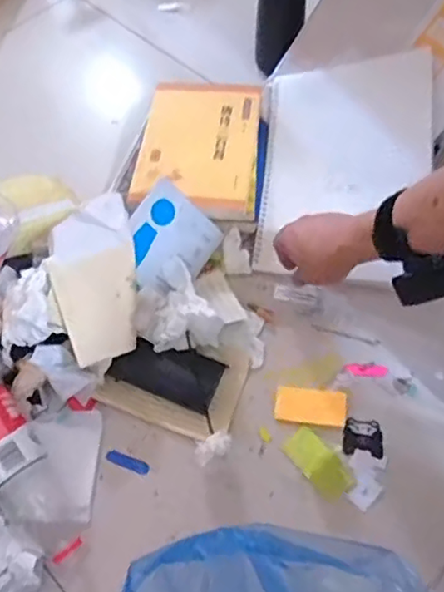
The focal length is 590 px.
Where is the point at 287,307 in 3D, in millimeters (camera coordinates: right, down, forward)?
(75, 12, 688)

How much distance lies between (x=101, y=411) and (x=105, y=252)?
0.173 meters

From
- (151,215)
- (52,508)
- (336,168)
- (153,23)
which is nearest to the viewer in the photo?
(52,508)

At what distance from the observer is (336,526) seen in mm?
599

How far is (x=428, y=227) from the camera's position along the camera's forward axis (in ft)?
1.496

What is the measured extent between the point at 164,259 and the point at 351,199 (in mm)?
239

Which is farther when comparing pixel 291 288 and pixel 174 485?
pixel 291 288

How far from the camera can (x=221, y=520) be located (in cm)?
61.4

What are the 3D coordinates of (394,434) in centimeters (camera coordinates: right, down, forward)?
(17.9, 14.3, 62.9)

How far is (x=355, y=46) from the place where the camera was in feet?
2.320

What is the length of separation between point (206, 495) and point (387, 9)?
579 mm

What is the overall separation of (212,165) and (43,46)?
0.399 metres

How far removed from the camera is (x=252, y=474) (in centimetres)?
62.1

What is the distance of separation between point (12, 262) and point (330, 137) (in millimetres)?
402

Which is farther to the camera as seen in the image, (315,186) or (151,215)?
(315,186)

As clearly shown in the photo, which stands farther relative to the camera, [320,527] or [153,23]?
[153,23]

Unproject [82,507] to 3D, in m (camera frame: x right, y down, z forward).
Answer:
(-0.141, 0.212, 0.603)

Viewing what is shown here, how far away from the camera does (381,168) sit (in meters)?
0.690

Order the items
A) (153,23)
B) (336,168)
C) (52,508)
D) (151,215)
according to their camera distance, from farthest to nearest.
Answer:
(153,23), (336,168), (151,215), (52,508)

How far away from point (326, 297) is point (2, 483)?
1.287ft

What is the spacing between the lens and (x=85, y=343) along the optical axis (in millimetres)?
600

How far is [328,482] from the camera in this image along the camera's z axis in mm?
611

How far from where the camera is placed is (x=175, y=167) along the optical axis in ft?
2.262
